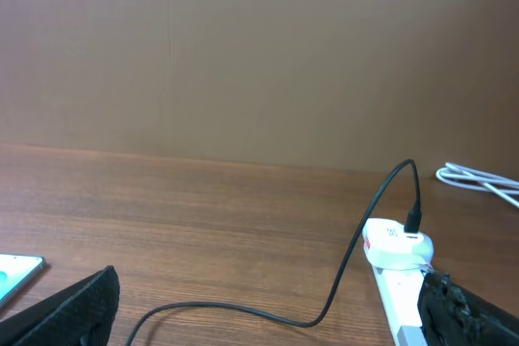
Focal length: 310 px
Find the depth of the phone at (2, 272).
Options: 17.8 centimeters | 32.7 centimeters
Answer: 32.7 centimeters
Check whether the phone at (2, 272) lies right of the TCP.
Options: Yes | No
Answer: No
